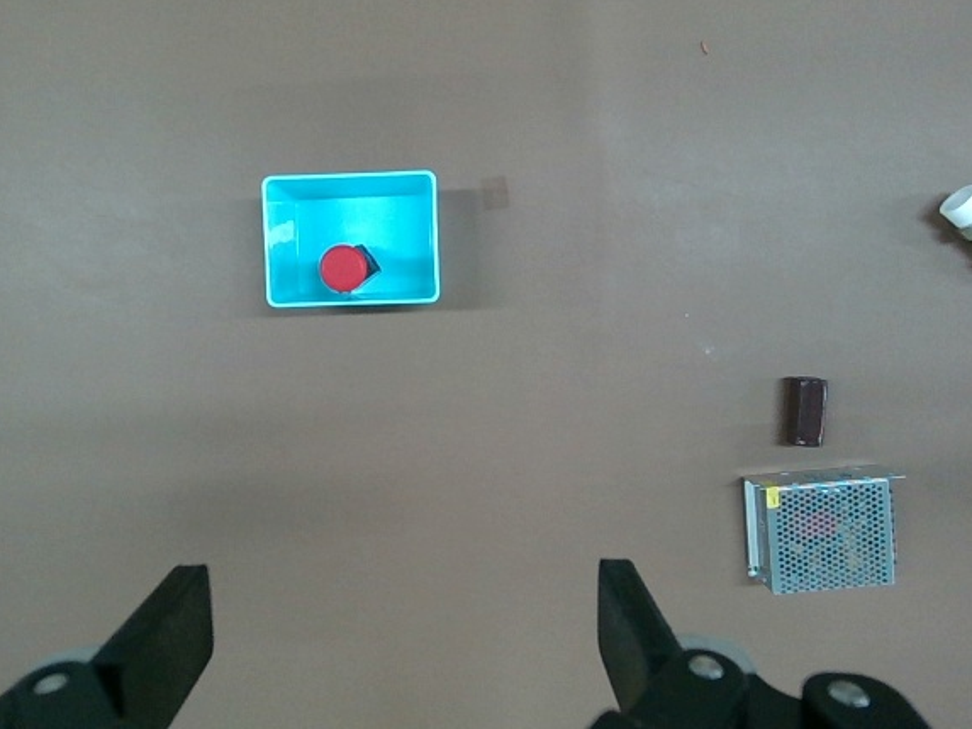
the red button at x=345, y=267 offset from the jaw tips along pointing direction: 0.377 meters
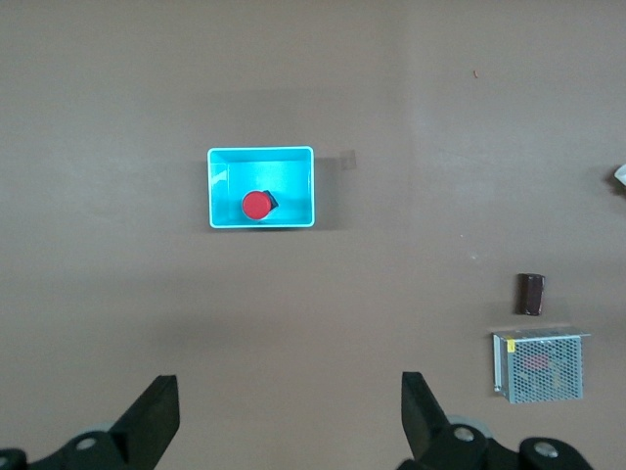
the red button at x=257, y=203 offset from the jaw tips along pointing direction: 0.352 meters
